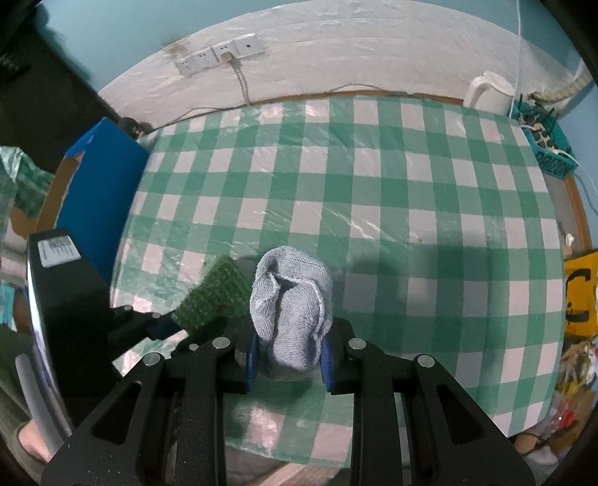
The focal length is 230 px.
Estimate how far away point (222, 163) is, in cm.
27.6
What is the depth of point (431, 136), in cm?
21.8
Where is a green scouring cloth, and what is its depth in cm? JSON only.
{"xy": [221, 297], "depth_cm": 18.1}
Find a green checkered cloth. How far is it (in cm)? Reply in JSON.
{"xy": [424, 206], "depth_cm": 20.7}
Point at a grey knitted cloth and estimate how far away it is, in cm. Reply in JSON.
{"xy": [291, 294], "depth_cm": 9.2}
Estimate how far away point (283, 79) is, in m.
0.698
